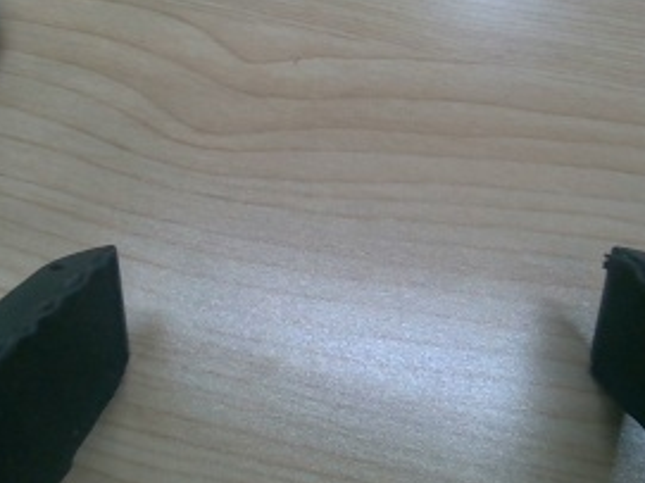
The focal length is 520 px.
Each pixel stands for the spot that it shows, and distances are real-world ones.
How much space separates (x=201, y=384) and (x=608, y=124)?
0.369ft

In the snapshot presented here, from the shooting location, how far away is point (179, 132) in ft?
0.407

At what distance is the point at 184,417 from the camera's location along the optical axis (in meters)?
0.094

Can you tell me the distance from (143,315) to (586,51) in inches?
5.12

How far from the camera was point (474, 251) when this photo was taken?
111 mm

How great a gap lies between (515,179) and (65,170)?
0.341ft

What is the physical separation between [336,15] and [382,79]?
0.026 metres

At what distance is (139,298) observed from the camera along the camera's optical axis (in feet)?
0.343

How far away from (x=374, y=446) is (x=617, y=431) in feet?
0.146

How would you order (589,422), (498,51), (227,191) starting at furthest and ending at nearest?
(498,51) → (227,191) → (589,422)

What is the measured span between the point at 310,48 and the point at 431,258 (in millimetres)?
67

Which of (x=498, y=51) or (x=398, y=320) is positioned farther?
(x=498, y=51)

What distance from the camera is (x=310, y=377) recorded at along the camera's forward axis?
0.098 meters

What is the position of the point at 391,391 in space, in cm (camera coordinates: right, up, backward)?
(1.3, -2.8, -9.7)

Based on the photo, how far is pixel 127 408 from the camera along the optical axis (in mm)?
95

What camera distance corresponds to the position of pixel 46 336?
6.5 centimetres

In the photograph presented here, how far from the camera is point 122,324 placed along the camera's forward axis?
8.5 cm

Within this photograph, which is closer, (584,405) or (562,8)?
(584,405)

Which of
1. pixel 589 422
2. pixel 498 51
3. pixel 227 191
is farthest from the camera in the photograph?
pixel 498 51

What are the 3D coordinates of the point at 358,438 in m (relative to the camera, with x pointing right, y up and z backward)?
(0.006, -0.036, -0.093)

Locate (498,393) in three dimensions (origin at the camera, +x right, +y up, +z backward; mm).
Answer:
(33, -29, -97)

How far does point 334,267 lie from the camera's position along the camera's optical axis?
109mm

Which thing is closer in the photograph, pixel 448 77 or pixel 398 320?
pixel 398 320
